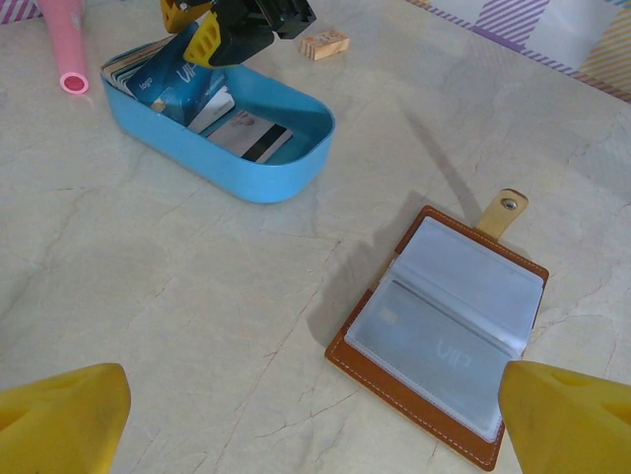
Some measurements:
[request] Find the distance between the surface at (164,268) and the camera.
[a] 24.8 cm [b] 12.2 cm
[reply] a
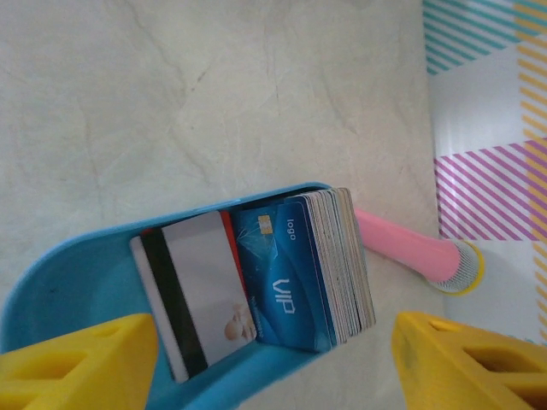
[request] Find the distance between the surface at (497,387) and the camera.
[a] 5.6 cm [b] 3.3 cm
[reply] a
